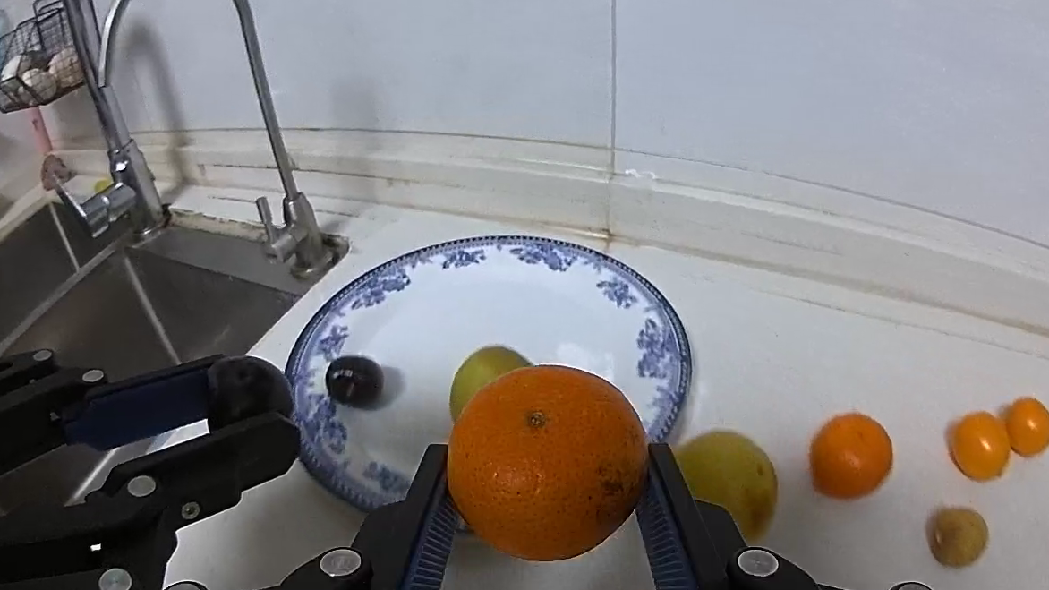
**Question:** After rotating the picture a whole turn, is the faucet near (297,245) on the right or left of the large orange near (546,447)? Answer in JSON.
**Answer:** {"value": "left"}

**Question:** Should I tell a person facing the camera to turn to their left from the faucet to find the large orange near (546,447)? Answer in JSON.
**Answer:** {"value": "yes"}

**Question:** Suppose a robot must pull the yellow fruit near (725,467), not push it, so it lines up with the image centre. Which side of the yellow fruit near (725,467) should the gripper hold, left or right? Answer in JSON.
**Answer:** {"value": "left"}

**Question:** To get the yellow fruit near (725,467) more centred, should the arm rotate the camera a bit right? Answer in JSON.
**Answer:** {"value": "yes"}

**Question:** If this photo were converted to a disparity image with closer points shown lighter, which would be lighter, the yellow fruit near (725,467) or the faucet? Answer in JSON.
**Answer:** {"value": "the yellow fruit"}

